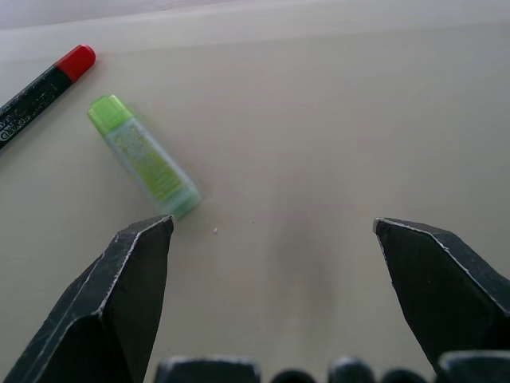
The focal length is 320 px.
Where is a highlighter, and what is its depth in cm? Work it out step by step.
Pixel: (143, 158)
Edge pixels: (127, 168), (158, 143)
Size in the image = √((158 − 127)² + (168 − 143)²) = 40 px
True size ≈ 2.3 cm
Distance from the camera = focal length × true size / size in the image = 320 × 2.3 / 40 = 18.4 cm
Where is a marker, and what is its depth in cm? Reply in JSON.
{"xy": [44, 87], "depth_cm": 24.8}
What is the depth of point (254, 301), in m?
0.13
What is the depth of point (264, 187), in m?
0.17
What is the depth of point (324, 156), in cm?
17.0
